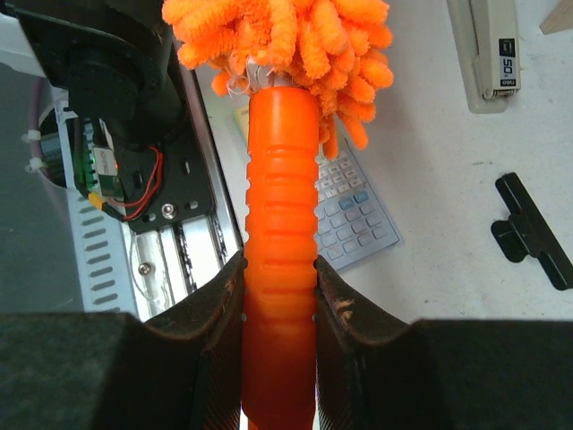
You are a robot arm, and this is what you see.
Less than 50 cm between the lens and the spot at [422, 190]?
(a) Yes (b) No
(a) Yes

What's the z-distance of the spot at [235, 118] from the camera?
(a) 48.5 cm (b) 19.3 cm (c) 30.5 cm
(c) 30.5 cm

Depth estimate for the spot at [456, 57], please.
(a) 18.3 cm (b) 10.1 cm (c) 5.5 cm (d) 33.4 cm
(d) 33.4 cm

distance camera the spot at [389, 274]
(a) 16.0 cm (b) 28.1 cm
(b) 28.1 cm

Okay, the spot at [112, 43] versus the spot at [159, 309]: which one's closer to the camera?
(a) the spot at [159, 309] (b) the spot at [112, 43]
(b) the spot at [112, 43]

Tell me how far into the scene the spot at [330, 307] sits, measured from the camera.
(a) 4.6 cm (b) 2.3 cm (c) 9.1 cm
(c) 9.1 cm

